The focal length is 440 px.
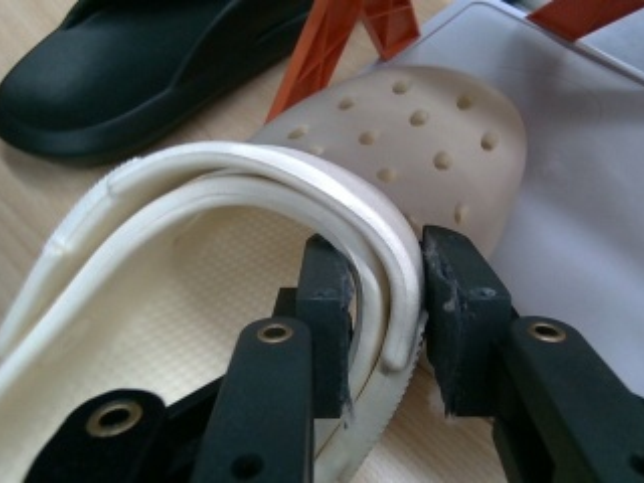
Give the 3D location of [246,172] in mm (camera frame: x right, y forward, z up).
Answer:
(-17, 98, 15)

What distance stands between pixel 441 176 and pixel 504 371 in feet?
0.25

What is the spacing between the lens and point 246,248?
13.7cm

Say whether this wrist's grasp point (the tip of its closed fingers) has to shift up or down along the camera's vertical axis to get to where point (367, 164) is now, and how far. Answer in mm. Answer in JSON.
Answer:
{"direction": "up", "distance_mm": 31}

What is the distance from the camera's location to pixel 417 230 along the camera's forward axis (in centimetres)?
12.1

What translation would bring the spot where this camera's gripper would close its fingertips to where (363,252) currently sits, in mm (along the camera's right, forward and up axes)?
(-7, -22, 4)

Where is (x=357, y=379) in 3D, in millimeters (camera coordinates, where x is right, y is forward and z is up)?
(7, 90, -28)

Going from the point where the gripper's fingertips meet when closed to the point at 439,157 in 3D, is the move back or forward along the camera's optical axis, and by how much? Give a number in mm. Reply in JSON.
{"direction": "forward", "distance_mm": 30}

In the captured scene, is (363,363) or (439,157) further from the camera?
(439,157)

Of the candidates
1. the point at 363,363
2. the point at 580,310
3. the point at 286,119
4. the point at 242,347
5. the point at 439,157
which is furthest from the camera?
the point at 580,310

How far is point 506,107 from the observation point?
0.16 m

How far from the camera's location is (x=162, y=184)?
102mm

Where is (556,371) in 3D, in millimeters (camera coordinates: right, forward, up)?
(33, 60, -18)

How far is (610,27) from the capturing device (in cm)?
30.5

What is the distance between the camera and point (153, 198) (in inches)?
4.09

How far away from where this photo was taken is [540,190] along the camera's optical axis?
0.741ft

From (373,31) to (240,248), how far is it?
0.526 ft

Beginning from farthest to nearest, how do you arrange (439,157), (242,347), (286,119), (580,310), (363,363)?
(580,310) > (286,119) > (439,157) > (363,363) > (242,347)

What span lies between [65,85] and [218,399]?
0.22 meters

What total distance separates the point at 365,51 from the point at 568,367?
0.27 m

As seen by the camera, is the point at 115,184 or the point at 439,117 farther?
the point at 439,117

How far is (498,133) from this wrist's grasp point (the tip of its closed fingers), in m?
0.07

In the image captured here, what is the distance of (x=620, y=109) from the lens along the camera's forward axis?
0.26 metres

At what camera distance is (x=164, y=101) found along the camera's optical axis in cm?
22.4

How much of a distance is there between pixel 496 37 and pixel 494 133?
0.609 feet
